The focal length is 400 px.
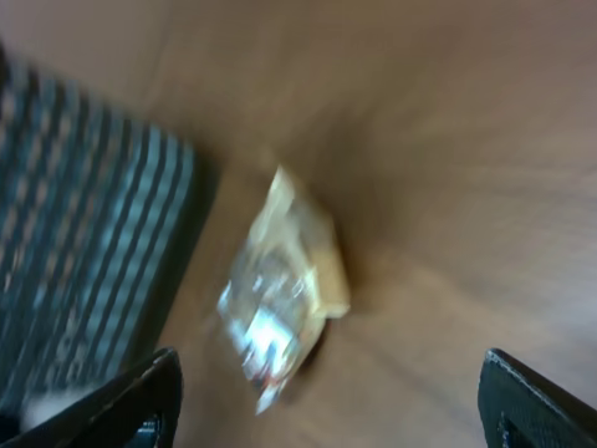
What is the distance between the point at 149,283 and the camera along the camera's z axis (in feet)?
1.79

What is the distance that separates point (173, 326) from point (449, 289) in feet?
1.30

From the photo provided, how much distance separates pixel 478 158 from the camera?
1.008ft

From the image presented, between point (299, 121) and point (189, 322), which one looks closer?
point (299, 121)

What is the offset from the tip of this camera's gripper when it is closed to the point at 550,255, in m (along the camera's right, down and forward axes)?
(0.161, -0.013, 0.161)

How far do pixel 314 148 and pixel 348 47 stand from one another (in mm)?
120

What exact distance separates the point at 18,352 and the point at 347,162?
0.42 meters

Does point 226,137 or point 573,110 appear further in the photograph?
point 226,137

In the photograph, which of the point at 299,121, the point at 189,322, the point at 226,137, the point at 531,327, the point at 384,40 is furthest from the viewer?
the point at 226,137

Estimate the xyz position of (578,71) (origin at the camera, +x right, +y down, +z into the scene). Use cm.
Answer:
(19.8, -10.8, 26.8)

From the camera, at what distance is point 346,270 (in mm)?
373

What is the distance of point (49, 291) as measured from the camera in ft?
1.54

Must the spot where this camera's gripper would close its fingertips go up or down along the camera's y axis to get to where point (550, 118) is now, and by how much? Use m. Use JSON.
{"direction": "up", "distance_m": 0.110}

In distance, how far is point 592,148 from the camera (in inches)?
9.91

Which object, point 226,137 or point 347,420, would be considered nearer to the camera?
point 347,420

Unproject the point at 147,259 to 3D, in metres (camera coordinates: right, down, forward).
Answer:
(-0.194, 0.046, 0.536)

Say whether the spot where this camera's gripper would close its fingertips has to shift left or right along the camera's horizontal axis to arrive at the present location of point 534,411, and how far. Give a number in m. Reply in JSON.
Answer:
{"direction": "right", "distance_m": 0.034}

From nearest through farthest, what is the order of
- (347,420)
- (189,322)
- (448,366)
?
(448,366), (347,420), (189,322)

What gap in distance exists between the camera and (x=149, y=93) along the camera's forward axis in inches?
32.67

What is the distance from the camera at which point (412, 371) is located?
0.30 metres

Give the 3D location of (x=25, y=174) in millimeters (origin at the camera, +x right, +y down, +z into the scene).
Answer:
(-272, -49, 422)

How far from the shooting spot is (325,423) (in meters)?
0.35

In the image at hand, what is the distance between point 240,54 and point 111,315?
1.339ft

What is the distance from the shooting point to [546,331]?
0.25 metres

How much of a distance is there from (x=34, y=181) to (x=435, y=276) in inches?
15.91

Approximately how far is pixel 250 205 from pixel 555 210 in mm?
336

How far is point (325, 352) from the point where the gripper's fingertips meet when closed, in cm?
28.8
